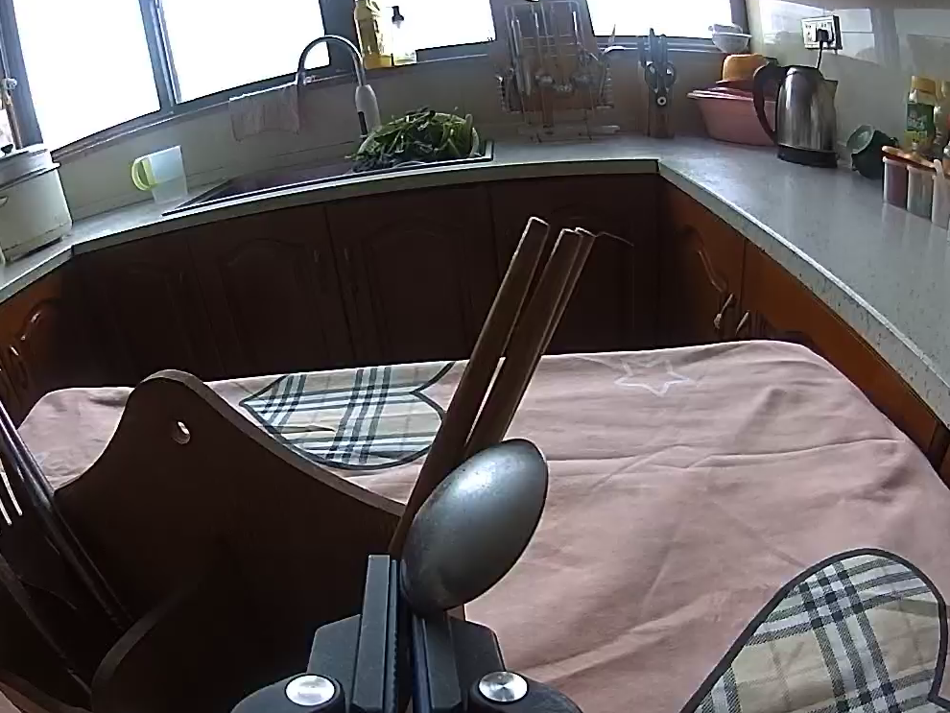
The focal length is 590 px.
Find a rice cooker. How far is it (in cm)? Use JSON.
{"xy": [22, 196], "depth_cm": 134.0}
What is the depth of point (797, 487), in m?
0.306
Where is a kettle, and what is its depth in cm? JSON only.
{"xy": [805, 96], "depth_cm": 89.2}
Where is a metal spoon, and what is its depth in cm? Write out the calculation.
Pixel: (480, 516)
Opposite edges: (409, 603), (538, 451)
Size in the image = sqrt((538 - 409)^2 + (603 - 451)^2) = 199 px
Real size: about 3.5 cm
Depth = focal length * real size / size in the image = 590 * 3.5 / 199 = 10.4 cm
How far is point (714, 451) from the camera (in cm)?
35.5
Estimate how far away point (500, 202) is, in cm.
115.2
